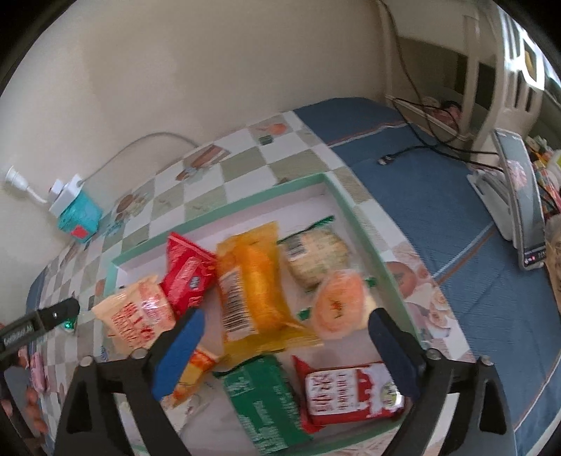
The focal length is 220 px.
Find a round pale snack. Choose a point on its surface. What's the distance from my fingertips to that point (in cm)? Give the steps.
Where the fingertips would meet: pixel (285, 306), depth ≈ 12.9 cm
Round pale snack: pixel (317, 256), depth ≈ 17.2 cm
Ahead = object depth − fingertip depth = 17.2 − 12.9 = 4.3 cm
Right of the fingertips ≈ 2.6 cm
Down from the fingertips ≈ -2.9 cm
Straight-line distance = √(ahead² + right² + down²) = √(4.3² + 2.6² + (-2.9)²) = 5.8 cm
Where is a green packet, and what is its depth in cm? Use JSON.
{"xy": [263, 400], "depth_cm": 11.8}
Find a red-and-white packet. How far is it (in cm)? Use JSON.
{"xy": [347, 393], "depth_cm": 11.1}
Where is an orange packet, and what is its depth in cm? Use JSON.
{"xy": [252, 281], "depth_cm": 14.8}
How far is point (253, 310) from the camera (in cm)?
13.8
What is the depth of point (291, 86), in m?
0.340
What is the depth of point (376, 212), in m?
0.209
